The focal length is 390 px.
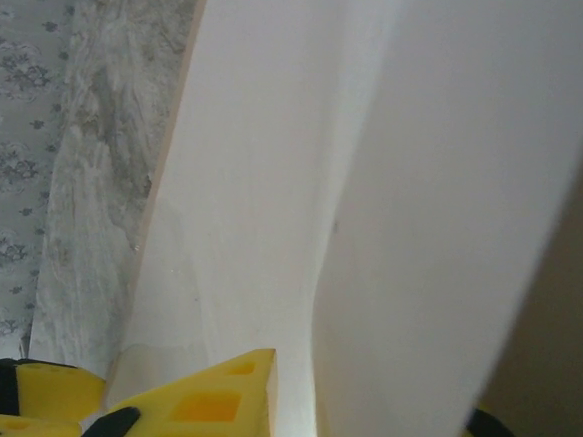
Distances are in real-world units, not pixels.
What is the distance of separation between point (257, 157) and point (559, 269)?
0.104 meters

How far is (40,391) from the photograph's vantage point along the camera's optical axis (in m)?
0.260

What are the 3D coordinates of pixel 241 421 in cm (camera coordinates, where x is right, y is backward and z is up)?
(-0.8, -6.0, -3.1)

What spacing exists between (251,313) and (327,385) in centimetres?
7.9

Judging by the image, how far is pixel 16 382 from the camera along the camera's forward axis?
25.7 centimetres

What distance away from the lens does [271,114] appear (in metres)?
0.144

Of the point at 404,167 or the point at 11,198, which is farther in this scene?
the point at 11,198

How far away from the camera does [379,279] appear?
0.103 metres

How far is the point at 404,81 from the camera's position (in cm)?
10.2

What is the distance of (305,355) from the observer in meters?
0.125

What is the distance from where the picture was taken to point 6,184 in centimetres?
48.0

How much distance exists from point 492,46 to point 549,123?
0.022 meters

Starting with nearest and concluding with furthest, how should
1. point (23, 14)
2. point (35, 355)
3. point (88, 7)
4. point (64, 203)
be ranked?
point (88, 7) < point (64, 203) < point (23, 14) < point (35, 355)

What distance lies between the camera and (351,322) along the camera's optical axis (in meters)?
0.110

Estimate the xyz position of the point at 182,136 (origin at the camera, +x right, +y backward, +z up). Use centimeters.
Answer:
(-5.6, -19.9, 4.2)

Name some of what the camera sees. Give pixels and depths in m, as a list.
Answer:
- file (270, 177): 0.142 m

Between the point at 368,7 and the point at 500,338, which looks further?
the point at 368,7

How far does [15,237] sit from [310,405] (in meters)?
0.534
